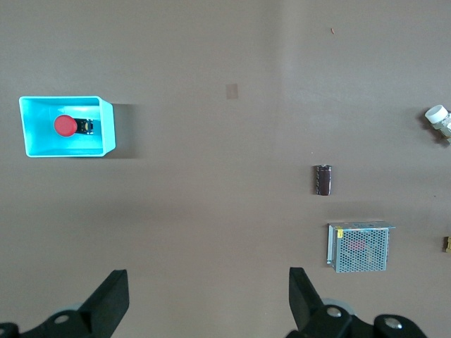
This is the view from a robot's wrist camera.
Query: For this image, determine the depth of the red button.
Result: ~482 mm
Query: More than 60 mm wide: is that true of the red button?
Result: no
